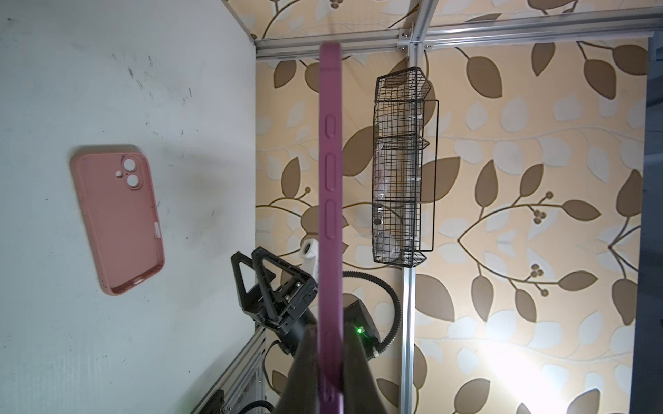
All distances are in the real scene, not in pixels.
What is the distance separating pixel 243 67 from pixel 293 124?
174 millimetres

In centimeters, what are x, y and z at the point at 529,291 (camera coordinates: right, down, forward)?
(49.5, 19.8, 57.4)

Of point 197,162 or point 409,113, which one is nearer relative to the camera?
point 197,162

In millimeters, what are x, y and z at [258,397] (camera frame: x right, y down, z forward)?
(-200, 499, 643)

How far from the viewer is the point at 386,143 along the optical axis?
575mm

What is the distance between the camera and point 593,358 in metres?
0.56

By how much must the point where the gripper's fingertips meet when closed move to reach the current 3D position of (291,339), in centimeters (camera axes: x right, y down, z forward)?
(-5.3, 12.3, 22.6)

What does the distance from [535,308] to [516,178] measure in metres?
0.31

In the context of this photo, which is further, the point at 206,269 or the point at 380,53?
the point at 380,53

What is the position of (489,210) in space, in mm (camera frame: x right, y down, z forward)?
(401, 9, 582)

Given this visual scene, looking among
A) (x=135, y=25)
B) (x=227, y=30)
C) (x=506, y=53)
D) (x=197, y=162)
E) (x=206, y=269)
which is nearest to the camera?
(x=135, y=25)

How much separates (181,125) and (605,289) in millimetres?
958

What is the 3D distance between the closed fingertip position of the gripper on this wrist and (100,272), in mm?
293

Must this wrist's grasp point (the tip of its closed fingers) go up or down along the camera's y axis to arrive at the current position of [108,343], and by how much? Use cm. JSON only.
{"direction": "down", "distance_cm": 9.6}

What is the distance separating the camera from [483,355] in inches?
23.36

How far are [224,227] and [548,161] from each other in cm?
76.5

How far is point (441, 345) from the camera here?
608 mm

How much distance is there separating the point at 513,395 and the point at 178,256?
0.83m

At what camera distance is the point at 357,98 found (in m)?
0.63

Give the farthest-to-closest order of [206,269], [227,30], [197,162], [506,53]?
[506,53]
[227,30]
[206,269]
[197,162]

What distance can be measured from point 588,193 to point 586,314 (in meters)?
0.27

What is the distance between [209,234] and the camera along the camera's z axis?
427mm

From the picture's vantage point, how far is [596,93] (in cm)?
54.6

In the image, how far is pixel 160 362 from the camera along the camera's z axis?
331 mm

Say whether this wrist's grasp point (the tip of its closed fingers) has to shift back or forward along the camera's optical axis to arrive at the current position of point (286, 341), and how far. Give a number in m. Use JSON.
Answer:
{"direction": "forward", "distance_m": 0.230}

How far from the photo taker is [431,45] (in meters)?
0.58

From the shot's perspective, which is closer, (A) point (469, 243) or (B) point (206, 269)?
(B) point (206, 269)
